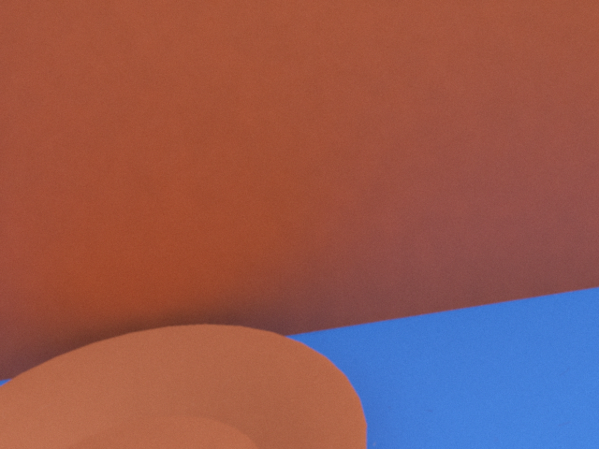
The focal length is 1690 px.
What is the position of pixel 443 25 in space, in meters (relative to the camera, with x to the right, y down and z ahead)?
(0.053, -0.073, 0.621)

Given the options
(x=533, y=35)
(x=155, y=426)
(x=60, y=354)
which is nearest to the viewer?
(x=533, y=35)

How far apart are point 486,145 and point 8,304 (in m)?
0.21

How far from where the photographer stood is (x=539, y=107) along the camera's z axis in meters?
0.64

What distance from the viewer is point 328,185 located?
661 mm

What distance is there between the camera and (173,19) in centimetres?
62.6

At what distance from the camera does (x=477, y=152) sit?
0.65 m

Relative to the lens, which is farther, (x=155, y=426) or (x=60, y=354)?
(x=60, y=354)

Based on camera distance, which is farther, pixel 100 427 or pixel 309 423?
pixel 100 427

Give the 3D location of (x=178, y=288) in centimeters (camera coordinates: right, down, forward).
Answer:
(-5.0, 2.6, 69.1)

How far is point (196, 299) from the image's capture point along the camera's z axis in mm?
694

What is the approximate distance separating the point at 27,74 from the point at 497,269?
0.20m

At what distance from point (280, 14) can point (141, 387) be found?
6.39 inches

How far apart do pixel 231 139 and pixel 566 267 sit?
0.14 m

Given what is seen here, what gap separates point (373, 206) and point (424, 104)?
4.9 cm

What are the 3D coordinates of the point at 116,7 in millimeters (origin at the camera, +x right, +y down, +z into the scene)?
(-68, -80, 625)

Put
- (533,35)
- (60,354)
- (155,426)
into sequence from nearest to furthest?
(533,35)
(155,426)
(60,354)

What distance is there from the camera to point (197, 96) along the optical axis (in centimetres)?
64.3

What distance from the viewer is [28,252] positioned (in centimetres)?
68.6

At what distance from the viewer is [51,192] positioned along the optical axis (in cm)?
67.0

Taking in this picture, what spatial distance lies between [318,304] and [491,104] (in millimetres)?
115

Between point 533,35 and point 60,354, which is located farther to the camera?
point 60,354

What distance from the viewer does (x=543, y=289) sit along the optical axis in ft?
2.23
